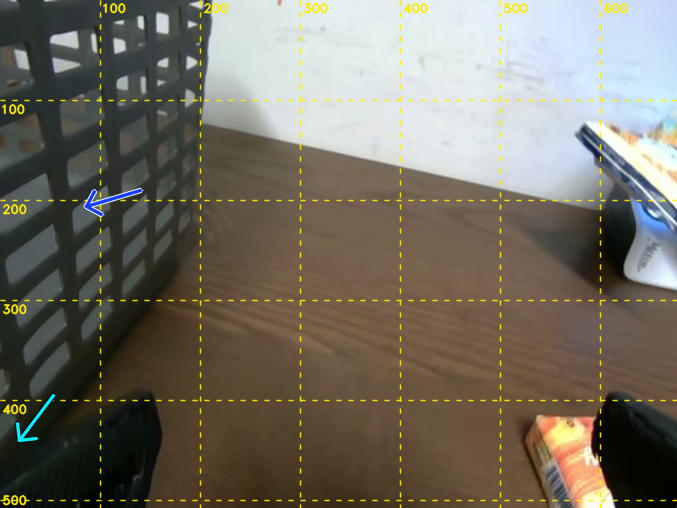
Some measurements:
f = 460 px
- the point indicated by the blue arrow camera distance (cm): 23.4
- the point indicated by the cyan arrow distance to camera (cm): 21.5
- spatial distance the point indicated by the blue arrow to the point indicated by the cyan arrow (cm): 11.1
